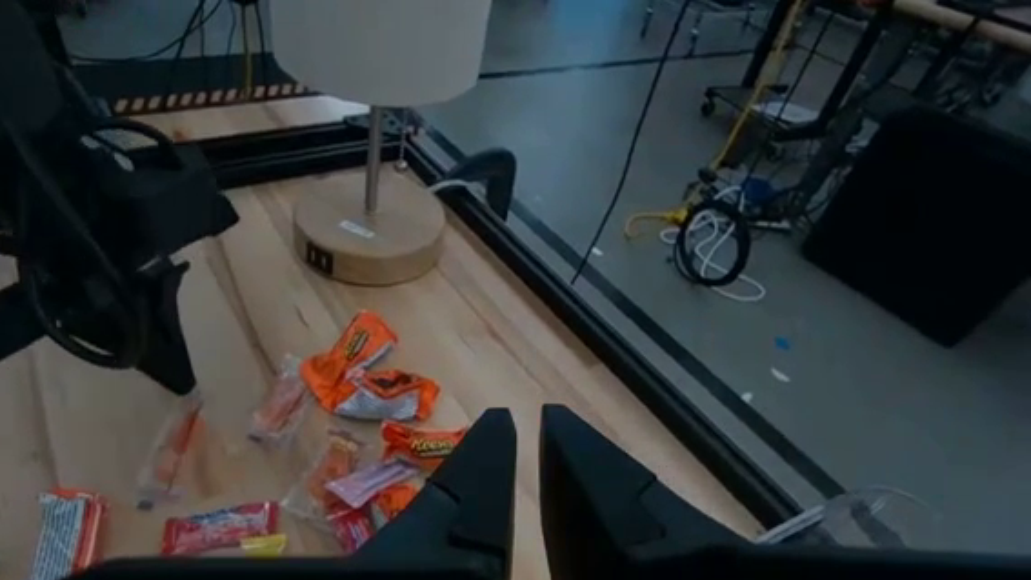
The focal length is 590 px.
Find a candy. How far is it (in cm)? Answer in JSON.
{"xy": [213, 530], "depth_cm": 33.4}
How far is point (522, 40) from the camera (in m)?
3.642
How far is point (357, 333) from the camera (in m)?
0.448
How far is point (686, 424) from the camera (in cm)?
43.4
